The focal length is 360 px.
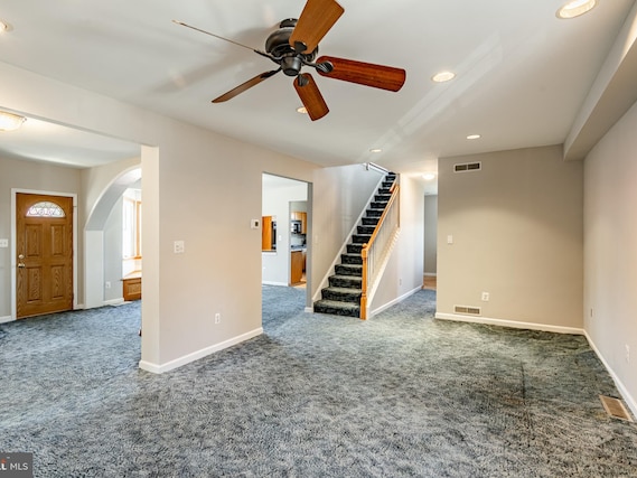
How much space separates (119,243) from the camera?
21.9 feet

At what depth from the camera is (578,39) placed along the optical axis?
218 centimetres

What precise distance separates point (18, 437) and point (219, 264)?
7.25ft

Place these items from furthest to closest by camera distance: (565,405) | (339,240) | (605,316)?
(339,240), (605,316), (565,405)

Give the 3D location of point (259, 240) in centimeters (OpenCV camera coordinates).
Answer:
(-78, 1, 472)

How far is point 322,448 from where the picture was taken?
7.37 ft

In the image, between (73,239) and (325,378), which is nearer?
(325,378)

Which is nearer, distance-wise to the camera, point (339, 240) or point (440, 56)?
point (440, 56)

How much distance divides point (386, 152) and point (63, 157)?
15.6ft

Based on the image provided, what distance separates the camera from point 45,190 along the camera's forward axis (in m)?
5.80

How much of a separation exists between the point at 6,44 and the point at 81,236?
475 centimetres

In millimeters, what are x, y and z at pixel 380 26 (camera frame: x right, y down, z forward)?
(342, -1184, 2017)

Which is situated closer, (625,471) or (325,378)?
(625,471)

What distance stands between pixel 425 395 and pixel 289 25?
2.84 metres

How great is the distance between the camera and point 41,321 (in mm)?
5316

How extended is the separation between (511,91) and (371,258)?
341 cm

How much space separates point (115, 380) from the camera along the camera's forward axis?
10.6 feet

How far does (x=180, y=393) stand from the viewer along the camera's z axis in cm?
298

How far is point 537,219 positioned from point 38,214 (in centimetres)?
751

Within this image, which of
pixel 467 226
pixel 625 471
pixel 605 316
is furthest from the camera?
pixel 467 226

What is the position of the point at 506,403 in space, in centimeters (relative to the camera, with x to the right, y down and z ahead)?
(146, 128, 284)

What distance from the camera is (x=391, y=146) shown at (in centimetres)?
474

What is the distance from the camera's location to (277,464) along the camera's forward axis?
208 centimetres
